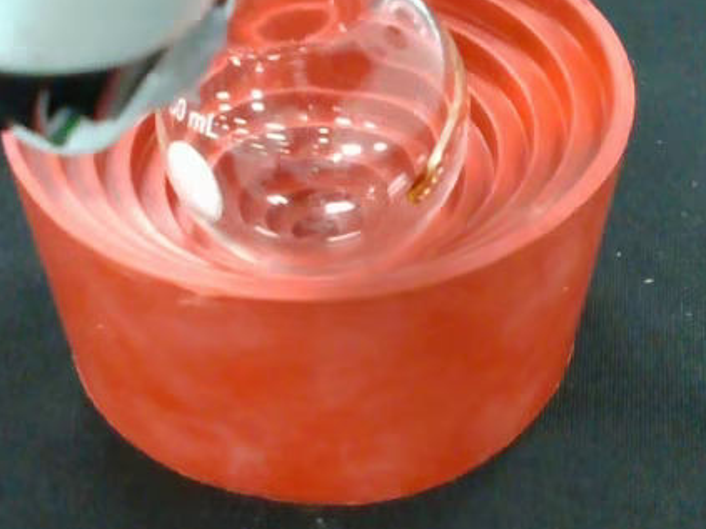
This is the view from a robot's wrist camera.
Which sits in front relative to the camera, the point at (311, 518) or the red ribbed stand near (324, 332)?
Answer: The red ribbed stand near (324, 332).
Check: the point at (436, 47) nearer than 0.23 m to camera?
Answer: Yes.
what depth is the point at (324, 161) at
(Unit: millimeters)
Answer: Approximately 150 mm.
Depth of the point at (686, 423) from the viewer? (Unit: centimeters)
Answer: Approximately 17.1 cm.
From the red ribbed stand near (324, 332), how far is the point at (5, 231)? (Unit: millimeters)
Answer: Approximately 97 mm.
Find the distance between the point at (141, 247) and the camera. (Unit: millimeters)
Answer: Approximately 139 mm.
